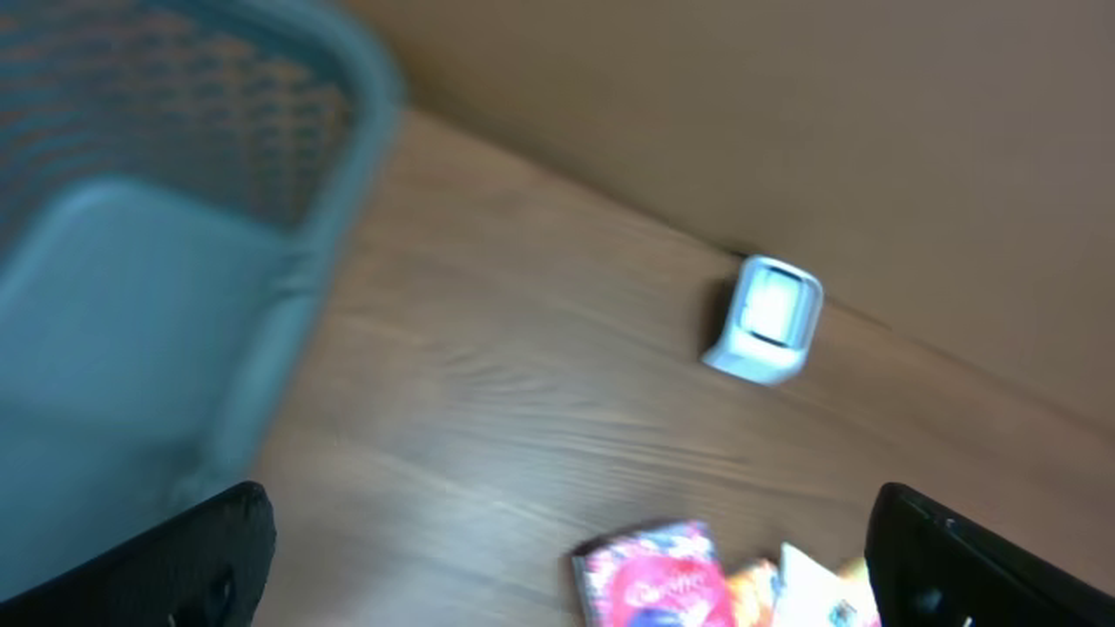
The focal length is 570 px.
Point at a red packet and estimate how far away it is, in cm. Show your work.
Pixel: (648, 568)
Edges: (582, 599), (720, 571)
Apparent size = sqrt((720 - 582)^2 + (599 - 571)^2) = 141 px
Real size ≈ 13.4 cm
Distance from the camera = focal length * real size / apparent size = 570 * 13.4 / 141 = 54.2 cm
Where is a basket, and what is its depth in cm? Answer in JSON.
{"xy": [199, 112], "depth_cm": 40.2}
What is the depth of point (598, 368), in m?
0.62
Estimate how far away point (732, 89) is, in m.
0.54
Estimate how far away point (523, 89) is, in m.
0.61
